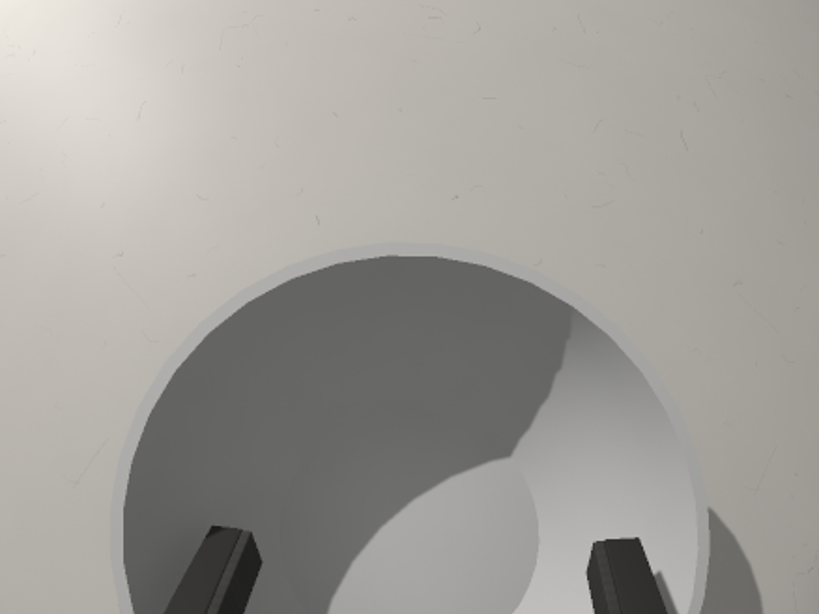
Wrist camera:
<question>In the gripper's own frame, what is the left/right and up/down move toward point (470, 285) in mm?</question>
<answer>10 mm right and 43 mm up, roughly.</answer>
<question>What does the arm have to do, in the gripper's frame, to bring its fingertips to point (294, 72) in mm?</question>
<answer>Should be 50 mm left, 95 mm up and 112 mm forward.</answer>
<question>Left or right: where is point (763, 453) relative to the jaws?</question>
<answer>Right, as far as I can tell.</answer>
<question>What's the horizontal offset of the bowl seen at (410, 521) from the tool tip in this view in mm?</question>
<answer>I'd say 4 mm left.</answer>
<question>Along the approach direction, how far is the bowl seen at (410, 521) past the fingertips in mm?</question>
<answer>About 19 mm.</answer>
